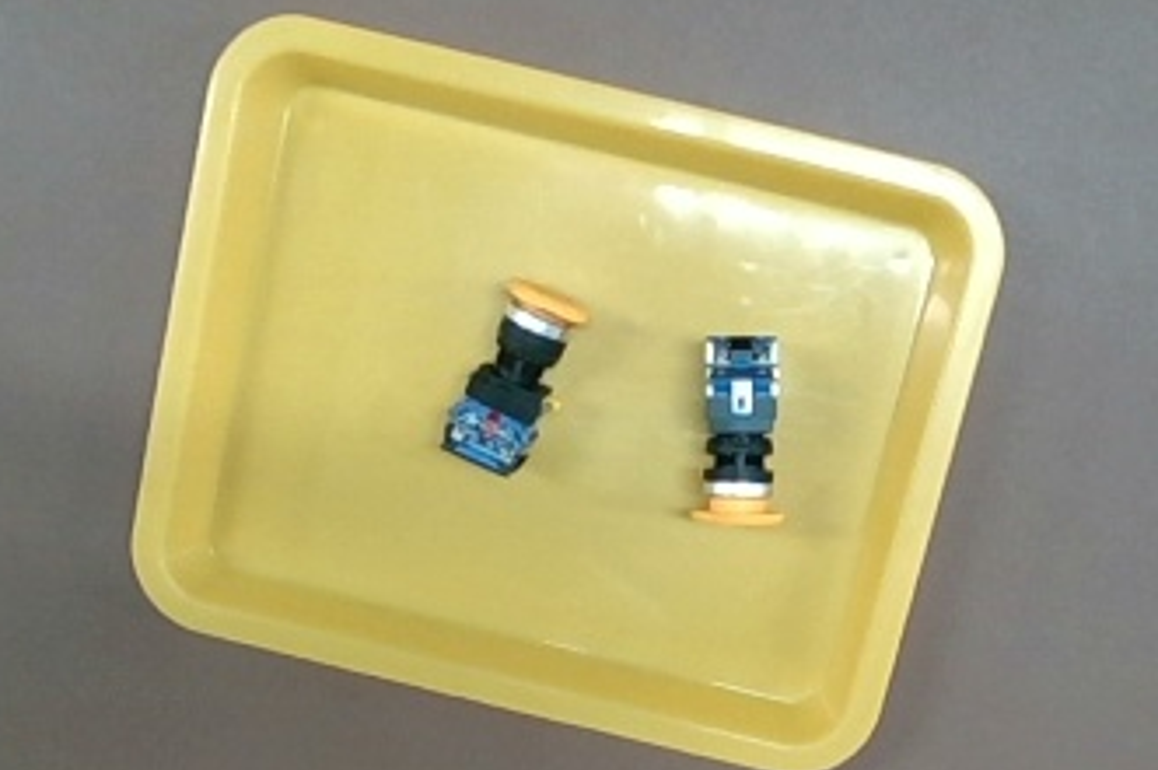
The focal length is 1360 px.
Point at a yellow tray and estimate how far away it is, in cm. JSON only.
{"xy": [390, 176], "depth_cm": 57.8}
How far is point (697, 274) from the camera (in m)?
0.577
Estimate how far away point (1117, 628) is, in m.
0.590
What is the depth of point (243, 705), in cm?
62.3
